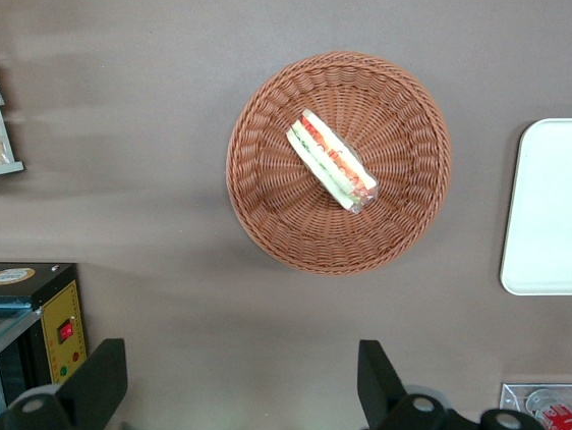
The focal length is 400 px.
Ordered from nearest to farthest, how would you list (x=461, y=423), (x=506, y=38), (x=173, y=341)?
(x=461, y=423)
(x=506, y=38)
(x=173, y=341)

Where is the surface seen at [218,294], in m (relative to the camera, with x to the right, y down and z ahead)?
(-0.108, 0.127, 0.621)

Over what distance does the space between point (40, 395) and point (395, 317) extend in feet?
1.94

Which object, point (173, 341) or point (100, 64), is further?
point (173, 341)

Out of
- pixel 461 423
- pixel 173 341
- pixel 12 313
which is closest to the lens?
pixel 461 423

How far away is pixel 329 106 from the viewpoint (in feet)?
1.76

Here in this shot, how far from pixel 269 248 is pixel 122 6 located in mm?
377

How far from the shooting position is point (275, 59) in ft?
1.76

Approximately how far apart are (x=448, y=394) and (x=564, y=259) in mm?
286

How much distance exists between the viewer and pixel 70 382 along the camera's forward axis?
0.371 feet

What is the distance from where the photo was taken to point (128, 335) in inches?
25.07

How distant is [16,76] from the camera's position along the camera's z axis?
0.54 metres

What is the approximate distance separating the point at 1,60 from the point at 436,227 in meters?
0.66

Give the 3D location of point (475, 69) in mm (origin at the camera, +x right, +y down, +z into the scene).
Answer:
(258, -197, 543)

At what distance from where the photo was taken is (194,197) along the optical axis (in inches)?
22.94

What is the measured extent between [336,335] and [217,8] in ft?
1.68

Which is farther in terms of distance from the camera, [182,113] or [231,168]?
[182,113]

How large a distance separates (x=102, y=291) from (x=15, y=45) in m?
0.37

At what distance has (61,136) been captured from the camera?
0.56 meters

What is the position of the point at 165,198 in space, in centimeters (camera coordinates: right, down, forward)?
(-18.0, -2.5, 58.3)

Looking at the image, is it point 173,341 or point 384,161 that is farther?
point 173,341

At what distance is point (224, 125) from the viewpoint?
55.8cm

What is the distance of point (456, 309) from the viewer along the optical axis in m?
0.63
